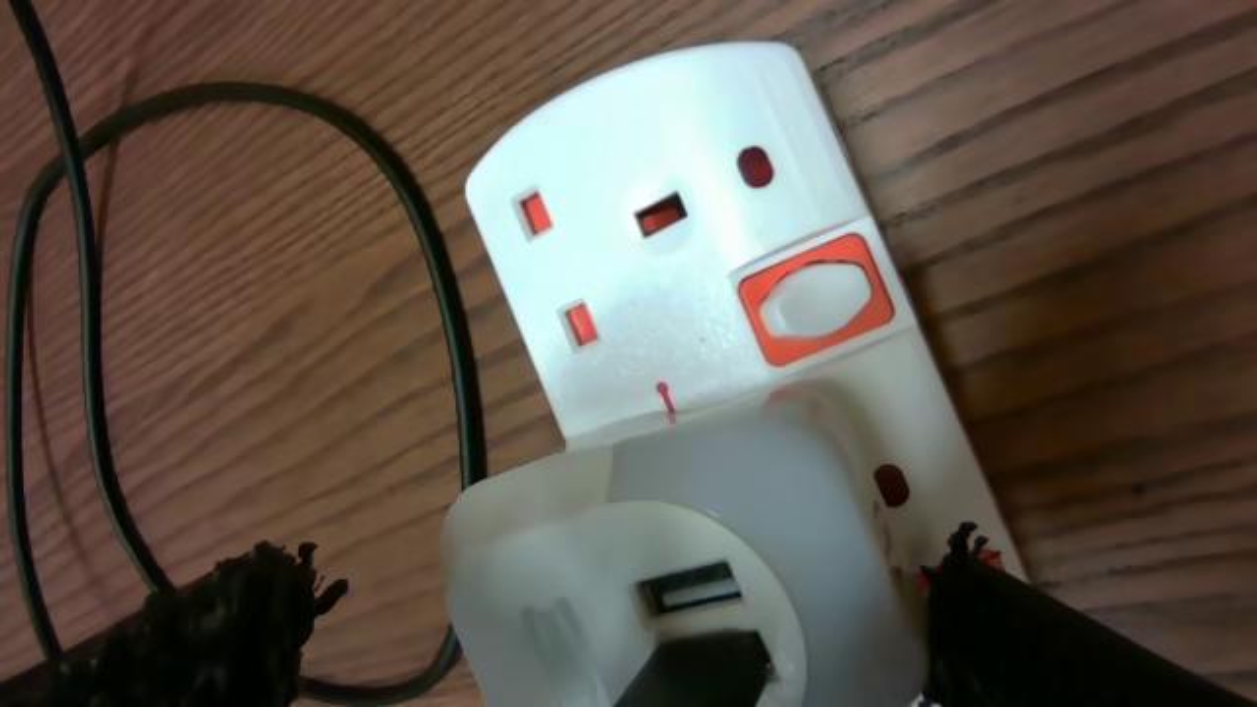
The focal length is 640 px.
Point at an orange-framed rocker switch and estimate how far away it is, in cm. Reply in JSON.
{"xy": [814, 301], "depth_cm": 10.1}
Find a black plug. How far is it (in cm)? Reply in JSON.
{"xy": [711, 674], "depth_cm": 7.1}
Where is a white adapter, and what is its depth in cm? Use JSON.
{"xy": [588, 550], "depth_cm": 8.3}
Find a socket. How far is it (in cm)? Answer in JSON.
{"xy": [649, 295], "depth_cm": 11.0}
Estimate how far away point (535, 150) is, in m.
0.116
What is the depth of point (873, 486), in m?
0.095
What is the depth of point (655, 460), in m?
0.083
